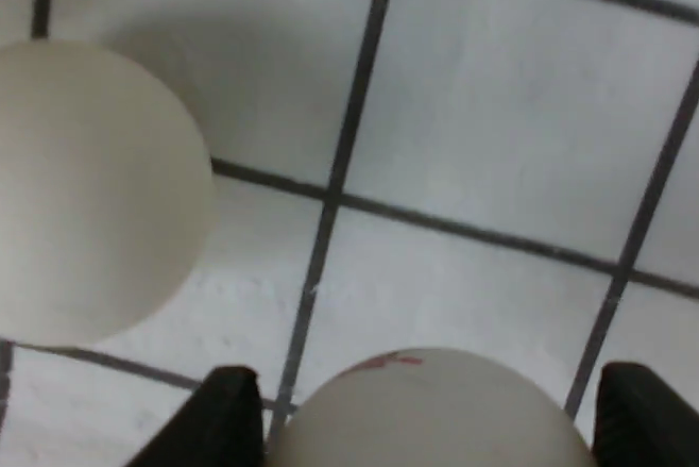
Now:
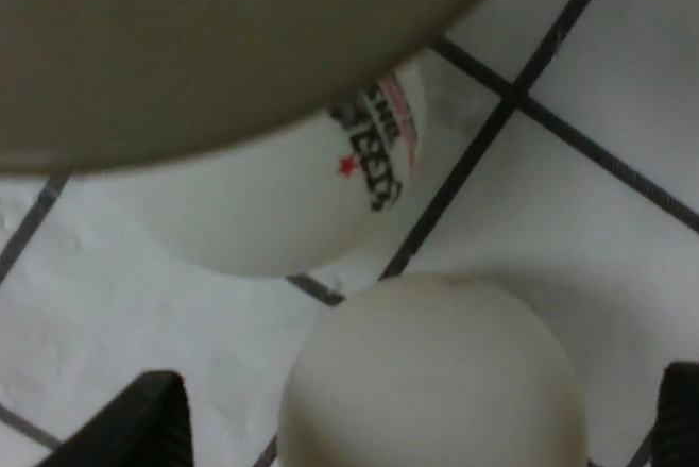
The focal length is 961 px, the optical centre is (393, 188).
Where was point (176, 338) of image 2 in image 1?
out of view
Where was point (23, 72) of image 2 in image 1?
out of view
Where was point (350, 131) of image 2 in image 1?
out of view
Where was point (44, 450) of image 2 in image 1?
out of view
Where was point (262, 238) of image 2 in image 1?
out of view
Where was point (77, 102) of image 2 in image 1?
out of view
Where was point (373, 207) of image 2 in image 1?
out of view
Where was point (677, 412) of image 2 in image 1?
on the gripper
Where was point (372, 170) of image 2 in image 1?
out of view
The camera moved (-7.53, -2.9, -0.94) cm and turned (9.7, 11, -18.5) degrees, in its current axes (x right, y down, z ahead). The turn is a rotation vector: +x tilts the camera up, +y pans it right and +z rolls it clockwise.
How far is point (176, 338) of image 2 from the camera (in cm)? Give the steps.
Match in image 1: out of view, so can't triangulate
Depth ≈ 14.5 cm
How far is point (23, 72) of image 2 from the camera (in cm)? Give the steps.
Match in image 1: out of view, so can't triangulate
Depth ≈ 5.1 cm
